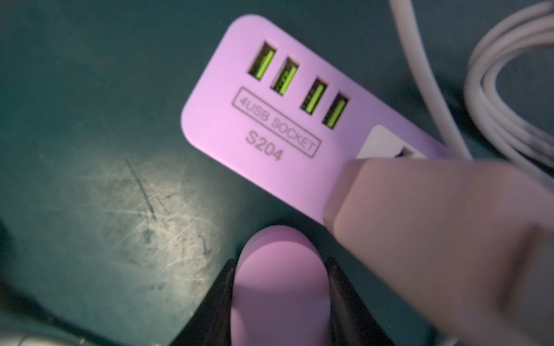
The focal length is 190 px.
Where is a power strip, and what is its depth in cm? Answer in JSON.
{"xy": [275, 114], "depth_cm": 7.9}
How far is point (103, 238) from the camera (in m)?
0.096
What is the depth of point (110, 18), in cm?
9.3
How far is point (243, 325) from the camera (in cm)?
7.6
